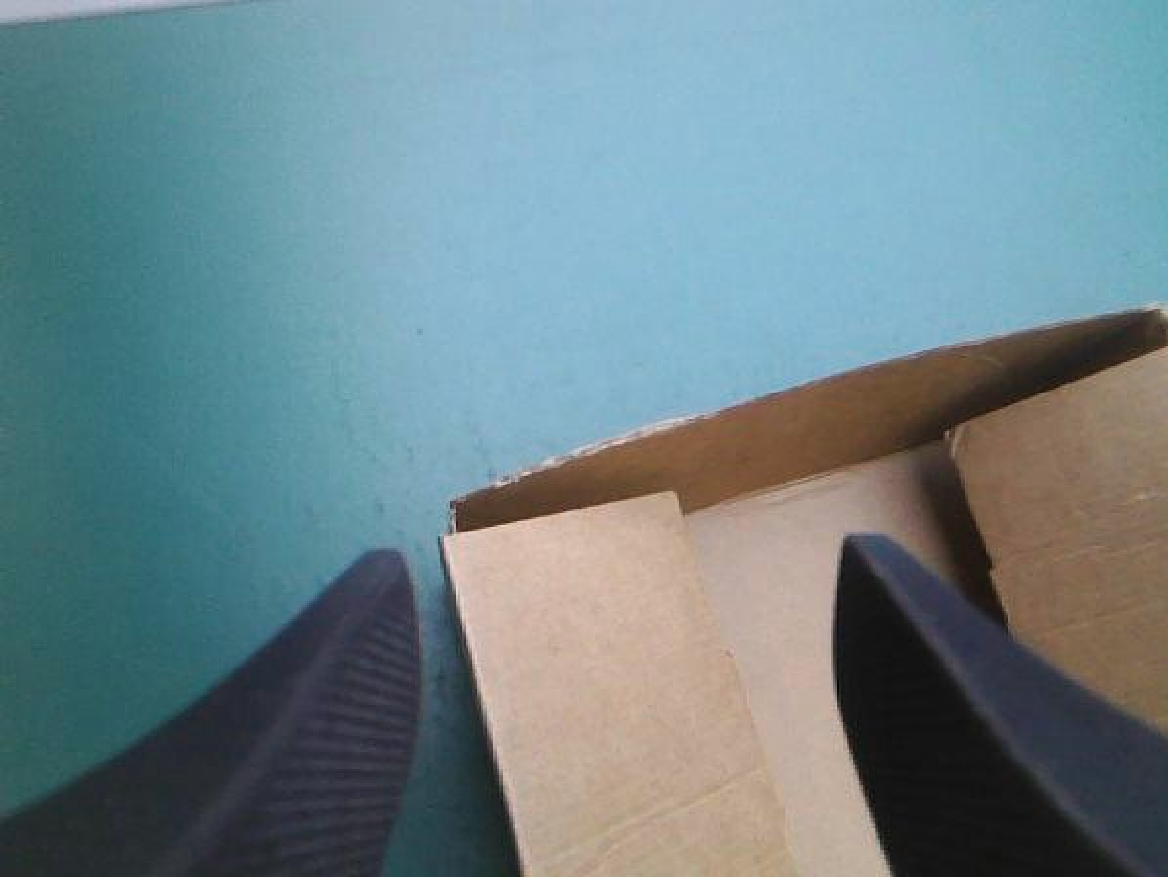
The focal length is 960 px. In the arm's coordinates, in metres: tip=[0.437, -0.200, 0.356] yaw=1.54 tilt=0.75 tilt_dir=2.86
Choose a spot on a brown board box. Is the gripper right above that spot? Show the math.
Brown board box: pixel (732, 496)
Going straight down, the gripper lands at: (498, 675)
Gap right in the image ≈ 0.108 m
Gap up in the image ≈ 0.074 m
Image right, in the arm's axes = (cos(yaw), sin(yaw)) = (cos(1.54), sin(1.54)) = (0.031, 1.000)
Image up, in the arm's axes = (-sin(yaw), cos(yaw)) = (-1.000, 0.031)
Move = gap right × image right + gap up × image up = 0.108 × (0.031, 1.000) + 0.074 × (-1.000, 0.031) = (-0.071, 0.110) m
Target = tip + move = (0.437, -0.200) + (-0.071, 0.110) = (0.366, -0.090) m
Length of the move = √((-0.071)² + 0.110²) = 0.131 m
Lined up (within 0.02 m)? 0.131 ≥ 0.02, so no
